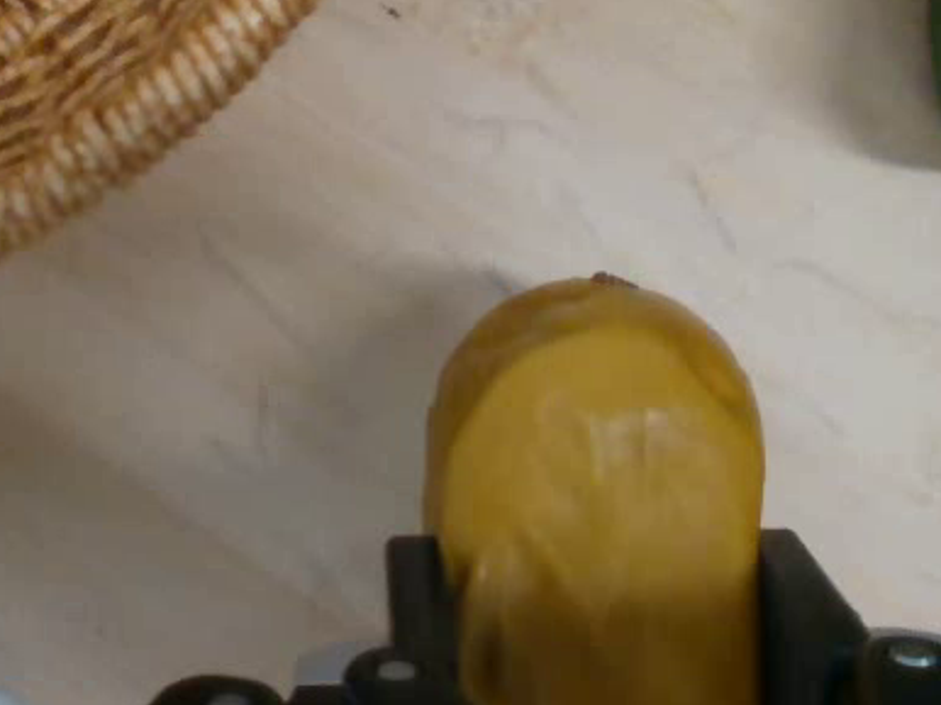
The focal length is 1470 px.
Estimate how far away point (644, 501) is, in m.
0.18
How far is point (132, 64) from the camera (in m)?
0.25
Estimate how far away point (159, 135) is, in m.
0.19
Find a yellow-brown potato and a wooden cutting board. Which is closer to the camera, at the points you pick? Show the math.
Yellow-brown potato: pixel (596, 433), depth ≈ 18.4 cm
Wooden cutting board: pixel (120, 464), depth ≈ 26.5 cm
Compare the depths: 18.4 < 26.5
Closer to the camera: yellow-brown potato
